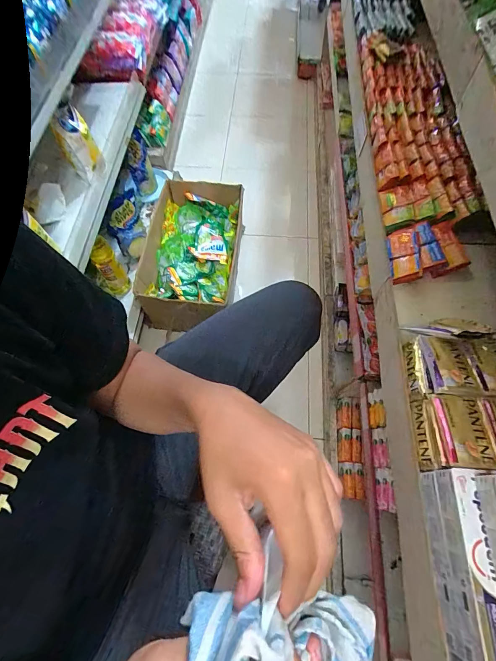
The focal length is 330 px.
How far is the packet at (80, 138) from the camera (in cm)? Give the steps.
Endpoints: (57, 109), (92, 177)
Actual size ≈ 18.6 cm
Size in the image = √((92 − 57)² + (177 − 109)²) = 76 px
Depth = focal length × actual size / size in the image = 330 × 18.6 / 76 = 80.8 cm
